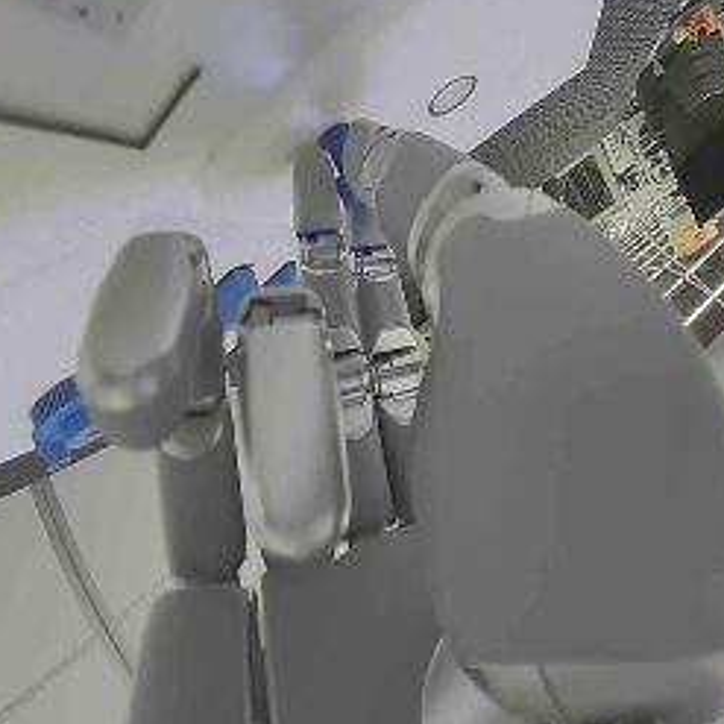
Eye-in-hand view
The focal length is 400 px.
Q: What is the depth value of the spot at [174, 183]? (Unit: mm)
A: 103 mm.
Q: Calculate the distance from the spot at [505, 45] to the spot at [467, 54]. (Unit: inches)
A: 0.8 in.
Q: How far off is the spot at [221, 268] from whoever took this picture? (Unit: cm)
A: 17.1 cm.
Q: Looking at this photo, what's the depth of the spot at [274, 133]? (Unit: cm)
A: 10.8 cm.
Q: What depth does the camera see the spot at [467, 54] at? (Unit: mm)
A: 115 mm.
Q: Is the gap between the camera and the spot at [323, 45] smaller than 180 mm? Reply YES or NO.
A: YES.
